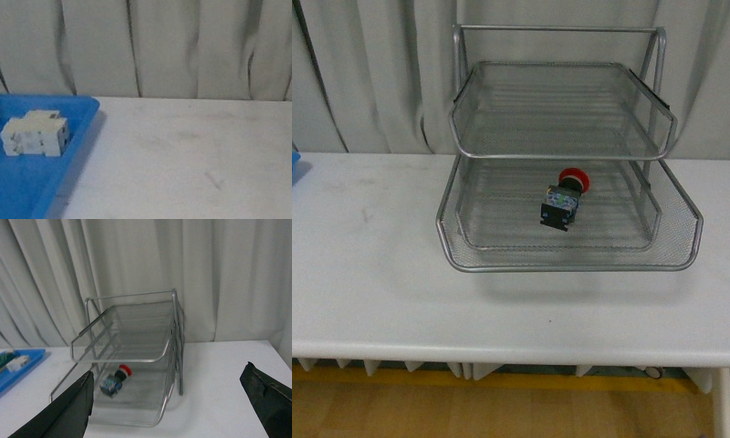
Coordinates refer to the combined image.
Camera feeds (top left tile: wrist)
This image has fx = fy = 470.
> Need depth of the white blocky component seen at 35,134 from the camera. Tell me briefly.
Roughly 585mm.
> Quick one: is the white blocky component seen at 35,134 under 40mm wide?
no
